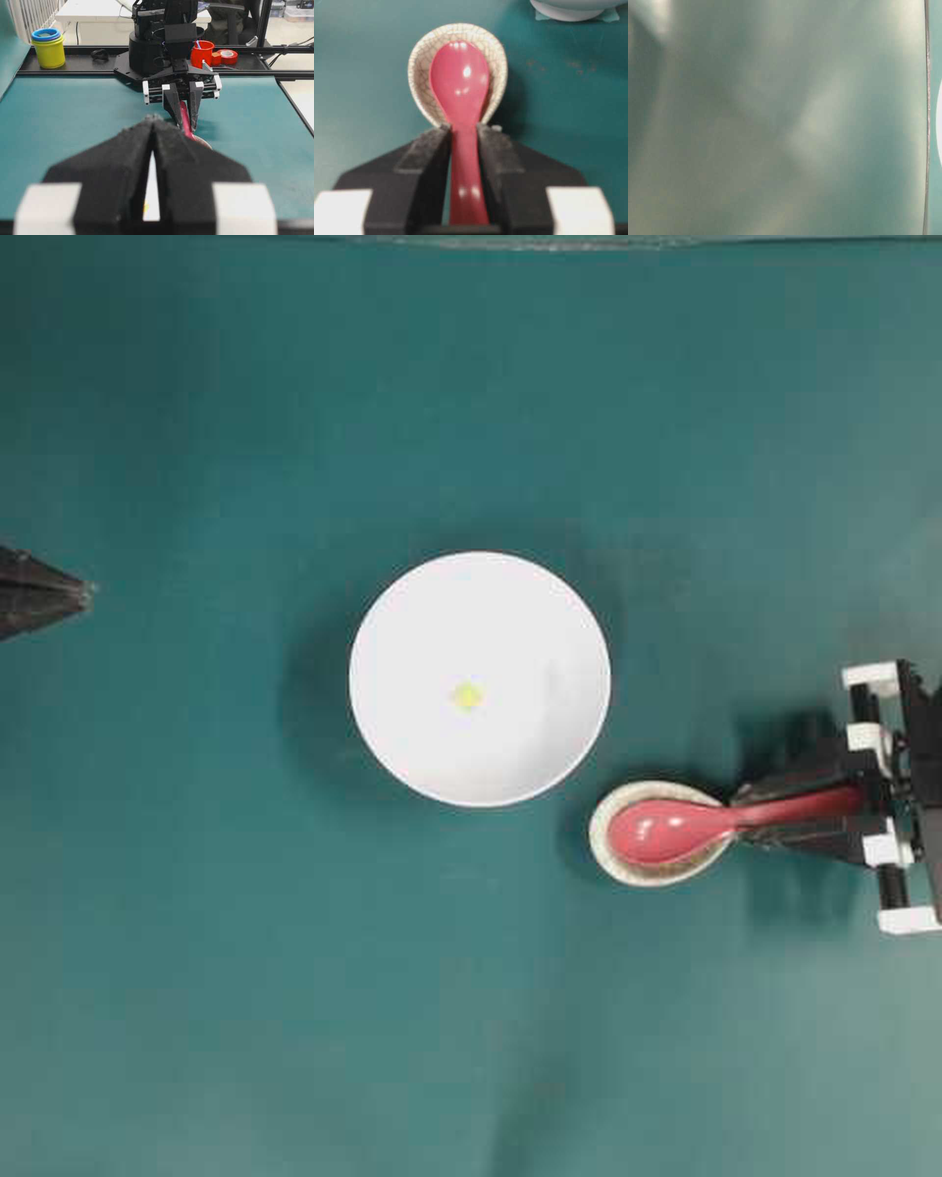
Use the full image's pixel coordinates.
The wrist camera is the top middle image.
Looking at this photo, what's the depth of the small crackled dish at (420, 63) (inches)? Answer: About 8.2 in
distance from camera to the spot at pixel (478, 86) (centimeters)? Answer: About 19.6 cm
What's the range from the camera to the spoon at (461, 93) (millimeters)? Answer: About 195 mm
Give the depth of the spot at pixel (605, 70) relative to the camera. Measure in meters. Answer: About 0.229 m
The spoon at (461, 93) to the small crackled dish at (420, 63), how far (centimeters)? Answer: About 3.7 cm
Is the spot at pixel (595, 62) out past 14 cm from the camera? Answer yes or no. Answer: Yes
